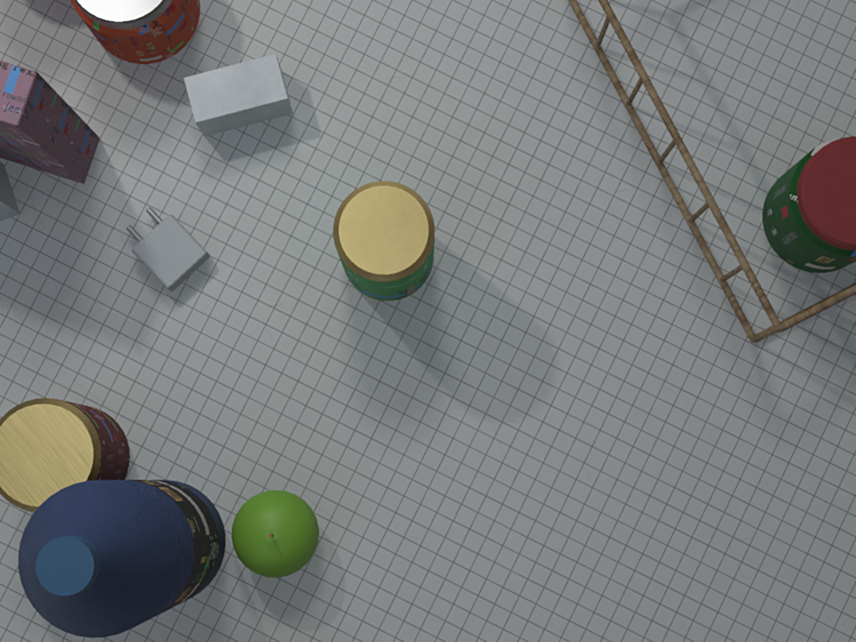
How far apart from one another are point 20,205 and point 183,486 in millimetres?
242

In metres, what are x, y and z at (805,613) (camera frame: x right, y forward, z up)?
(0.267, 1.118, -0.207)

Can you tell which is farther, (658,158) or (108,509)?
(658,158)

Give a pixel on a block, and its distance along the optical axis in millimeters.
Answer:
[238,95], 1107 millimeters

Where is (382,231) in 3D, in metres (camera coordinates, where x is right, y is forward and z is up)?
(-0.030, 1.021, 0.058)

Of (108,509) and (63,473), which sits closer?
(108,509)

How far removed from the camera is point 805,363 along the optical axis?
3.727ft

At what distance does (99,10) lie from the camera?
1.06 m

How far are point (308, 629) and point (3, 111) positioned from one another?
0.42 m

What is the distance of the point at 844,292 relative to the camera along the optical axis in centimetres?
105.2

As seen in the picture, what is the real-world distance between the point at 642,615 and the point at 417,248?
315 millimetres

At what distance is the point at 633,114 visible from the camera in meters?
1.15

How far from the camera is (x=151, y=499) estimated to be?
90.0 cm

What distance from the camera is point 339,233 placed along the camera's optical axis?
3.350 feet

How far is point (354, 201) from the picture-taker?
3.357 feet

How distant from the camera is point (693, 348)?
1137 mm

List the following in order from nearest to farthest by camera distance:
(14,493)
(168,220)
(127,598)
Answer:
(127,598) < (14,493) < (168,220)

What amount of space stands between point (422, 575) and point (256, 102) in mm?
352
